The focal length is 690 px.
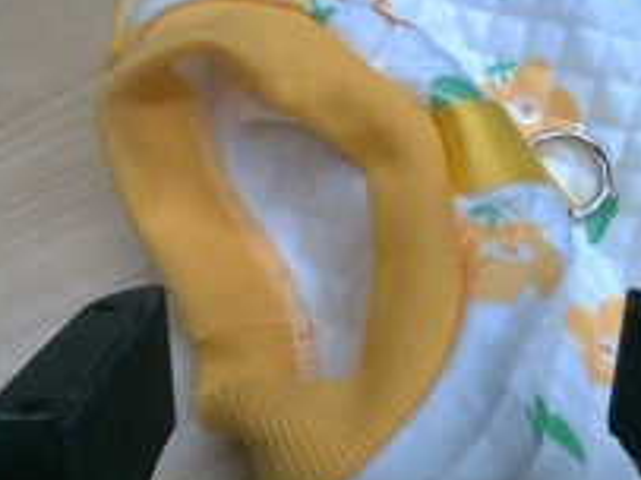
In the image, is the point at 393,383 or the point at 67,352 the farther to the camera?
the point at 393,383

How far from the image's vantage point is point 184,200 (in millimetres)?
152

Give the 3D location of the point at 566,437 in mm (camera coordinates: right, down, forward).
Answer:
(43, 35, 118)

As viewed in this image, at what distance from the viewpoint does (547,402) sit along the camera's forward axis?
121 mm

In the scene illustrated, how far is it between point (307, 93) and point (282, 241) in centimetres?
3.3

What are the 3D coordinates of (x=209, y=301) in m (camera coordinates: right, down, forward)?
(-0.023, 0.013, 0.143)

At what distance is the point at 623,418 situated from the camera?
0.322 ft

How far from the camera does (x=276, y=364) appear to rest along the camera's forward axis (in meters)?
0.135

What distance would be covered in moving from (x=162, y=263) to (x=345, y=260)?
4.0cm

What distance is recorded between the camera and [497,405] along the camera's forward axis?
0.112m

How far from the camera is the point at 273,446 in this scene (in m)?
0.109

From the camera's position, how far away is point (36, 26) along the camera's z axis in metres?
0.210

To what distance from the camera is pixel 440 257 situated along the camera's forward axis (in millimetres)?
124

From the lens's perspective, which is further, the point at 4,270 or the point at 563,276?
the point at 4,270

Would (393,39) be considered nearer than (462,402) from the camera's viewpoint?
No

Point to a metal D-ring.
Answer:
(576,178)

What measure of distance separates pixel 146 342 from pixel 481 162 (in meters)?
0.082

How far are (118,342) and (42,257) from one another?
101 mm
